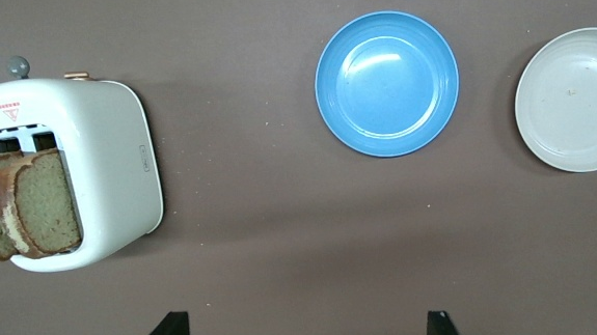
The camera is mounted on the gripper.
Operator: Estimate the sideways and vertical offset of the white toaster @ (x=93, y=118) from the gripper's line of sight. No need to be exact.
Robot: Left 273 mm / up 92 mm
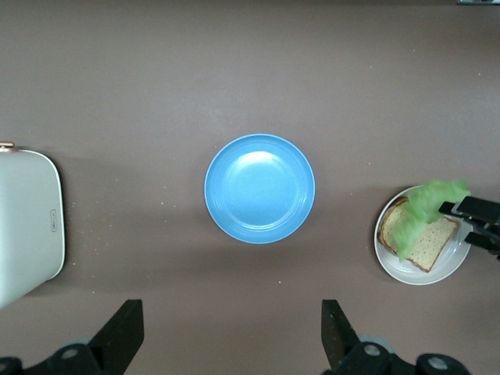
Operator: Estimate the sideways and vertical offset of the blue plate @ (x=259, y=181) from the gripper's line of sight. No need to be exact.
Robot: Right 23 mm / up 45 mm
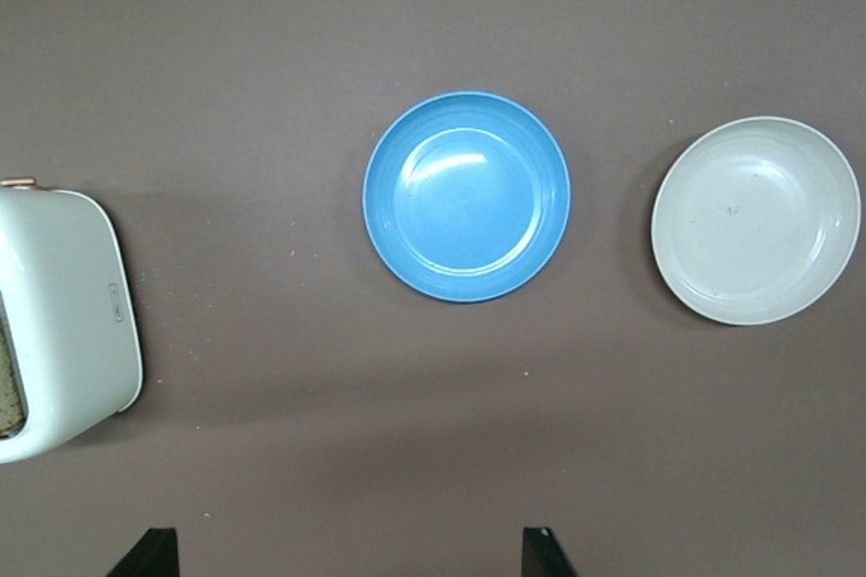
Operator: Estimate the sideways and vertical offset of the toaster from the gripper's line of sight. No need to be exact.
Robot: Left 273 mm / up 98 mm
